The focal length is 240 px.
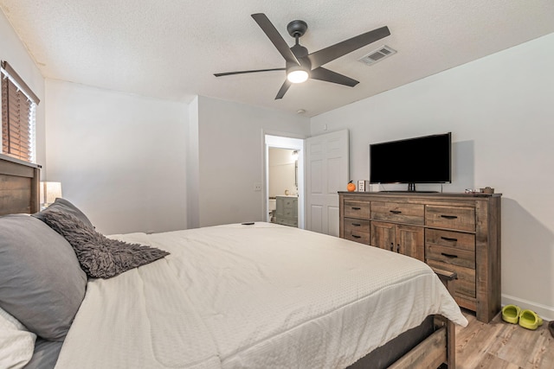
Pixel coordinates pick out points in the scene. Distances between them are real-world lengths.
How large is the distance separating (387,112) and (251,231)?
252cm

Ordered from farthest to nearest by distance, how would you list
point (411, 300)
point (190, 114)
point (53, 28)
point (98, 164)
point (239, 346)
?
point (190, 114) → point (98, 164) → point (53, 28) → point (411, 300) → point (239, 346)

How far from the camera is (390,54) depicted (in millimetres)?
2371

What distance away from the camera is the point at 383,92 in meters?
3.41

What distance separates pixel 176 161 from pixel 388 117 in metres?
3.11

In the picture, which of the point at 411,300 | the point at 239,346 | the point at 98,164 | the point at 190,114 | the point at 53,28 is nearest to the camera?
the point at 239,346

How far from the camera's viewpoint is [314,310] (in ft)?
2.87

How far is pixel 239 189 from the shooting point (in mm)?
3742

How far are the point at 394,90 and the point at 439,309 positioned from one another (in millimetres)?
2874

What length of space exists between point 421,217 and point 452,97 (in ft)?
4.64

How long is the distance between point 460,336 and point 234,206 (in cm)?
287

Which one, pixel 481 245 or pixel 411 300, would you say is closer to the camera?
pixel 411 300

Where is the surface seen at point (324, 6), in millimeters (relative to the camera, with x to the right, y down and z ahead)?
(338, -1276, 1748)

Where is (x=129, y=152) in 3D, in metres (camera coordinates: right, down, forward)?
(-2.02, -0.44, 3.34)

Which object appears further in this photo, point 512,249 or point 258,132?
point 258,132

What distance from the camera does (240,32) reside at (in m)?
2.02

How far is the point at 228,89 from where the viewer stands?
3.23m

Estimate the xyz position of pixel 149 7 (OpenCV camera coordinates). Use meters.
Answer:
(-0.91, -1.27, 1.75)

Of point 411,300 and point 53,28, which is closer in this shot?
point 411,300

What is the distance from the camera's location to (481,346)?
1753 millimetres

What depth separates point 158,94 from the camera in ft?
11.1

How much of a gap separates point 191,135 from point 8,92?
1899mm

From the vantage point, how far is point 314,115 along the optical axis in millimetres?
4465
